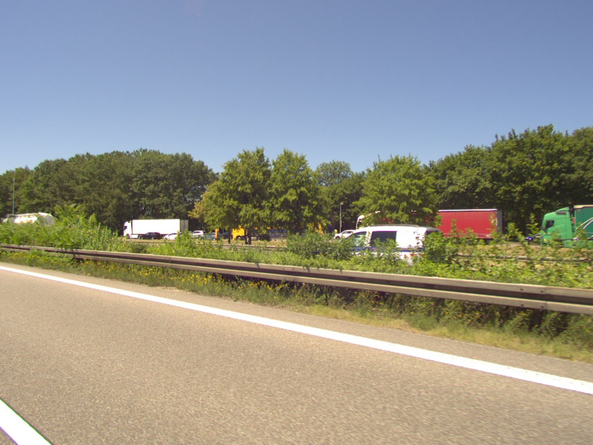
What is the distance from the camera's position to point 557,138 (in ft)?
169

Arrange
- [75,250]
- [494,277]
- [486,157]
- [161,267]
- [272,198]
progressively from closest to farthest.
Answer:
[494,277], [161,267], [75,250], [272,198], [486,157]

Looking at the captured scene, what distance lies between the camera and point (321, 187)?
46.8 metres

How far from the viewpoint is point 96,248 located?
42.7 ft

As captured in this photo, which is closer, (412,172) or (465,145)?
(412,172)

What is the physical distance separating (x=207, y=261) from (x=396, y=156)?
33.6 meters

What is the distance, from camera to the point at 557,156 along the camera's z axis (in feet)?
168

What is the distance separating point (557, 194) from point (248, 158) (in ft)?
123

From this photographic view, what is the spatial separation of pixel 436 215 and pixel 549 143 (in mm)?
24348

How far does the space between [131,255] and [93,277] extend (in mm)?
1404

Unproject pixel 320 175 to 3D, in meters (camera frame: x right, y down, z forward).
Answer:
(2.65, -5.09, 46.05)

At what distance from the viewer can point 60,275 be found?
11.6 m

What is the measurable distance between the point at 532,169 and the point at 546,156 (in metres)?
2.28

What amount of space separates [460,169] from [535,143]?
9195 mm

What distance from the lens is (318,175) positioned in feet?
150

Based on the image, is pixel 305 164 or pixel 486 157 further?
pixel 486 157

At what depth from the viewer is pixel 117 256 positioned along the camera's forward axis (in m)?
11.9

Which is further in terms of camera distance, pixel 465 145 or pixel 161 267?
pixel 465 145

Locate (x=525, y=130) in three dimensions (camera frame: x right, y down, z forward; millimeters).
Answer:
(28814, -11271, 53398)

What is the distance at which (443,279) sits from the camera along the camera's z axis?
237 inches

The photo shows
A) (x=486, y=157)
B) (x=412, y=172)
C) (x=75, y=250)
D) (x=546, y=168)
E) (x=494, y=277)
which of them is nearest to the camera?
(x=494, y=277)

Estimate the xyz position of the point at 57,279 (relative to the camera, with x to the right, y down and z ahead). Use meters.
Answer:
(-6.71, 1.54, 11.09)

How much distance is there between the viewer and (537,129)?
54.9 m
